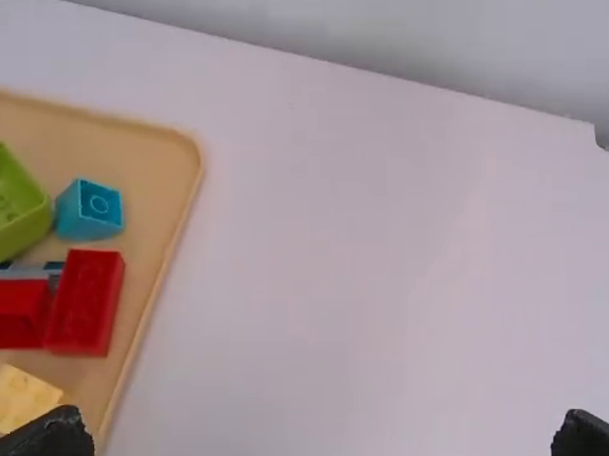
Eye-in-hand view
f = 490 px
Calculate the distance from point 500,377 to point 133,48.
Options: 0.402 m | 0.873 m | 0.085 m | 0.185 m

0.402 m

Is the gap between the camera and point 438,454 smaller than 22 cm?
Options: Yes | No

No

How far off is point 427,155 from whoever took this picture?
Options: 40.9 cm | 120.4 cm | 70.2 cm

40.9 cm

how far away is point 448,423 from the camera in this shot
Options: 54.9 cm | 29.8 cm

29.8 cm

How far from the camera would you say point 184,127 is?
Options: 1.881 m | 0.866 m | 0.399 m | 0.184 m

0.399 m

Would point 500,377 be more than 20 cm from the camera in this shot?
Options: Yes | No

Yes

